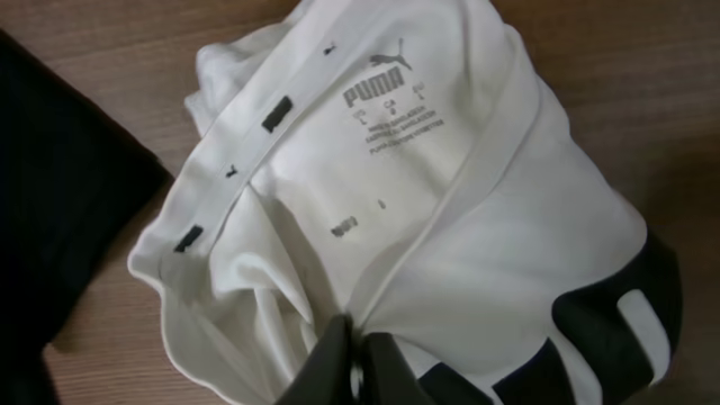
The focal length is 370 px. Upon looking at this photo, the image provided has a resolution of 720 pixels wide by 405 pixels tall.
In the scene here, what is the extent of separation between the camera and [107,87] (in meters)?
0.181

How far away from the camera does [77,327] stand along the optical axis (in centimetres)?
19.5

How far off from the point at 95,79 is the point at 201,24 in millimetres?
61

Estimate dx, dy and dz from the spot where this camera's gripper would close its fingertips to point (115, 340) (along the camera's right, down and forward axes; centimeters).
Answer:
(-13.2, 4.0, 10.0)

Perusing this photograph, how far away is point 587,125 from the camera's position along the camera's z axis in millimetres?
183

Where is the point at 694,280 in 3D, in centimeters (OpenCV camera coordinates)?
(17.8, 4.1, 19.2)

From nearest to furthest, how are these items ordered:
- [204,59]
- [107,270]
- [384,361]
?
[384,361]
[204,59]
[107,270]

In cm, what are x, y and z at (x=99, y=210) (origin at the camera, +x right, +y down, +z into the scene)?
(-12.7, 0.4, 17.6)

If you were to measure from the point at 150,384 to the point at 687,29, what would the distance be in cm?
33.3

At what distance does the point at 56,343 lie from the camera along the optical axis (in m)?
0.196

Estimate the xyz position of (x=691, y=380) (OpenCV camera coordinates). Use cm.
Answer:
(18.1, 9.7, 19.8)

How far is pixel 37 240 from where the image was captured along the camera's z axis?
0.183 m

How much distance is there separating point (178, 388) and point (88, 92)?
0.163 m

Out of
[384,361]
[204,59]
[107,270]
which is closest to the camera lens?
[384,361]

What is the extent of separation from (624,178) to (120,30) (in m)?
0.265

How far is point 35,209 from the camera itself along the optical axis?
18.1 centimetres

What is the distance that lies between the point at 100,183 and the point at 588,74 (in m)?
0.246

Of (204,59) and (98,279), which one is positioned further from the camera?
(98,279)

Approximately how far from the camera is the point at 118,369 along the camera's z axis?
19.8cm

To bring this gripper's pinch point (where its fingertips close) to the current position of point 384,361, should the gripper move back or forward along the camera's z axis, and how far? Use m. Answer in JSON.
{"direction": "back", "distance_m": 0.027}

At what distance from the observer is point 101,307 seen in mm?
194

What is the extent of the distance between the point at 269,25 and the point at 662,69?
196 millimetres

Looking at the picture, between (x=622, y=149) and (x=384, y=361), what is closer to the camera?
(x=384, y=361)

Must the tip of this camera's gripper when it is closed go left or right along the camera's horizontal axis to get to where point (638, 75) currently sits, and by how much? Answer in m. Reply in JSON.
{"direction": "right", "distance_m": 0.140}

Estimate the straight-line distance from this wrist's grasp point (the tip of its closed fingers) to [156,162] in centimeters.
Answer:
14.7

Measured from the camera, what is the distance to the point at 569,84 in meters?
0.181
